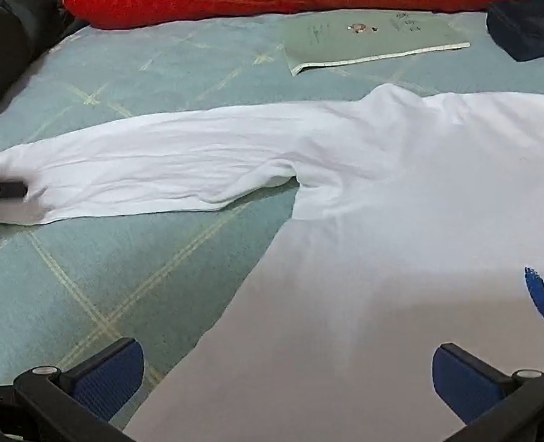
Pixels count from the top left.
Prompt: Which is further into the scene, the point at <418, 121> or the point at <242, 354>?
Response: the point at <418, 121>

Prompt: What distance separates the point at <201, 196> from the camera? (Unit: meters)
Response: 0.310 metres

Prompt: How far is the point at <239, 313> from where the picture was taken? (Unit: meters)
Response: 0.232 metres

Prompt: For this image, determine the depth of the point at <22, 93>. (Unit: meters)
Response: 0.612 metres

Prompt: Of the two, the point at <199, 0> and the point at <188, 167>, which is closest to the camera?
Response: the point at <188, 167>

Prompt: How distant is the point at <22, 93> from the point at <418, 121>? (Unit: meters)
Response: 0.595 metres

